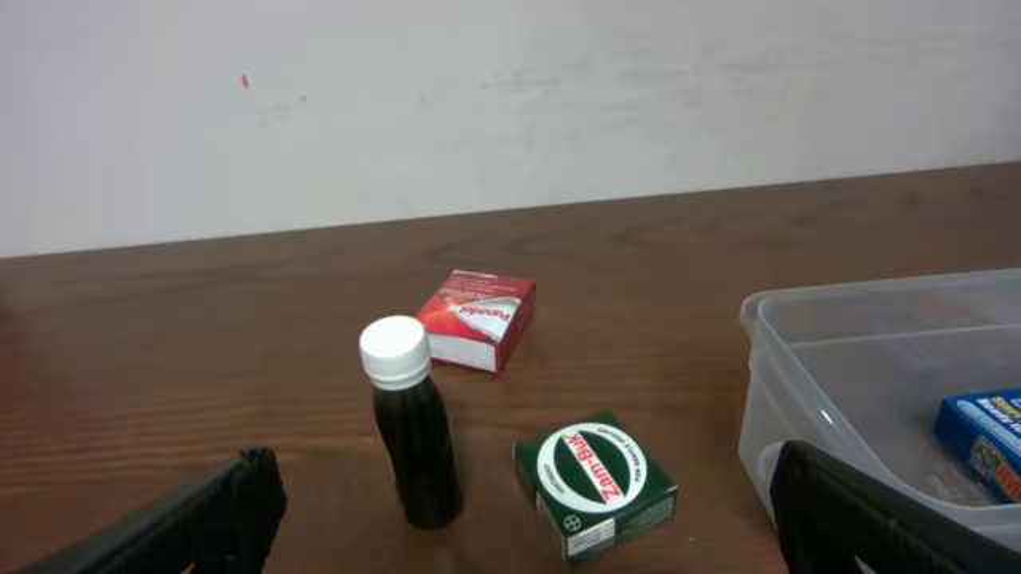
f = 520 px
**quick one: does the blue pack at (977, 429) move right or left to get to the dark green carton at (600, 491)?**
left

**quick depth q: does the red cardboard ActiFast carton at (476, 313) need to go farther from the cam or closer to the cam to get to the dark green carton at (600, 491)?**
closer

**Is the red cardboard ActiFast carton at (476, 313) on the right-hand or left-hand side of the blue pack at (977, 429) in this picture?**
left

